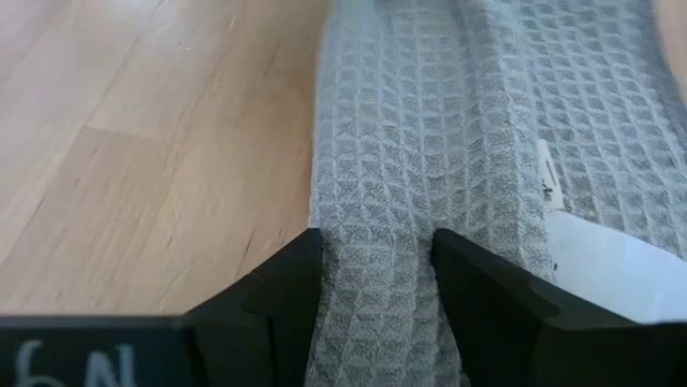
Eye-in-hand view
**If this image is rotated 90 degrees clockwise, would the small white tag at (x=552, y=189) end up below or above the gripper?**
below

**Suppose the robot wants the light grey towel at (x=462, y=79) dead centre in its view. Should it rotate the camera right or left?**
right

